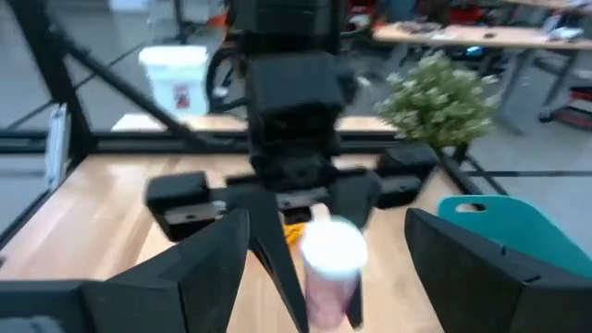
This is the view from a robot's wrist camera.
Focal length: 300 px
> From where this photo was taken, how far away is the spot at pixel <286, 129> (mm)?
The spot at pixel <286, 129> sits about 176 mm away.
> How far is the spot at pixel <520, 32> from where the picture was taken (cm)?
Maybe 248.6 cm.
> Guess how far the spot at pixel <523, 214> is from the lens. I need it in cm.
I'd say 41.0 cm.
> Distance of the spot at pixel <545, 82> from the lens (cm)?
About 334.1 cm from the camera.
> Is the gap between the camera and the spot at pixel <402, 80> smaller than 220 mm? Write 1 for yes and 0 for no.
0
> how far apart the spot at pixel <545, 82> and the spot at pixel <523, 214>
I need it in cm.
roughly 398.8 cm
